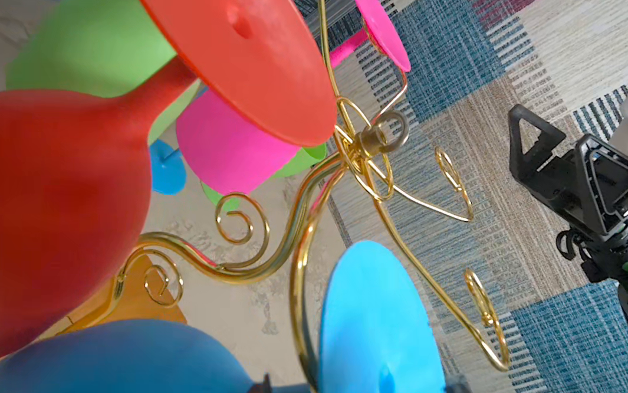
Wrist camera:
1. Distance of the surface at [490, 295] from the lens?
around 78.2 centimeters
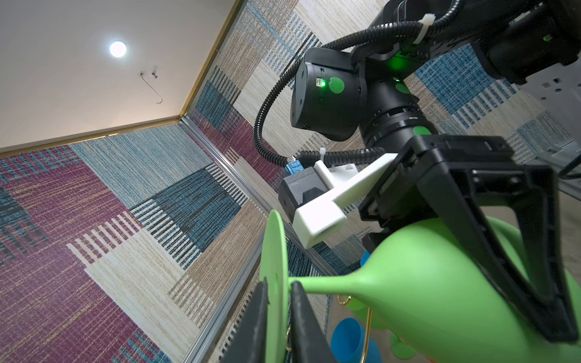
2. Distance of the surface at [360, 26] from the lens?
around 59.7 centimeters
